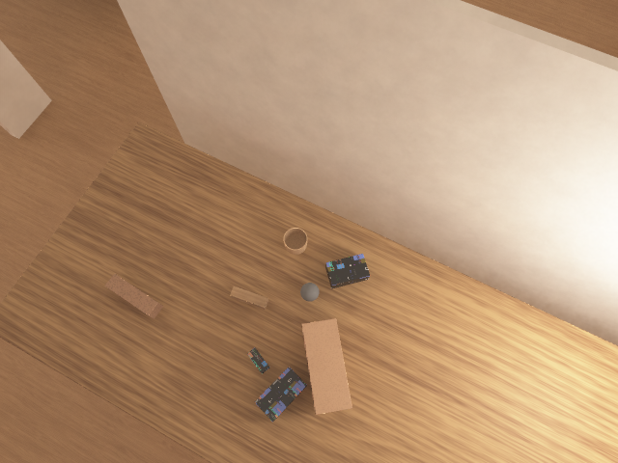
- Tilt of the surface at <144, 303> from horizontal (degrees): 0°
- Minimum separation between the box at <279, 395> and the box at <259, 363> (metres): 0.028 m
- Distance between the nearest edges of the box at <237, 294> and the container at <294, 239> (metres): 0.114 m
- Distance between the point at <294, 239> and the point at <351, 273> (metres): 0.156 m
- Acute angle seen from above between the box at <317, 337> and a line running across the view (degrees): 81°
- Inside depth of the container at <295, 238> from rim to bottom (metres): 0.033 m
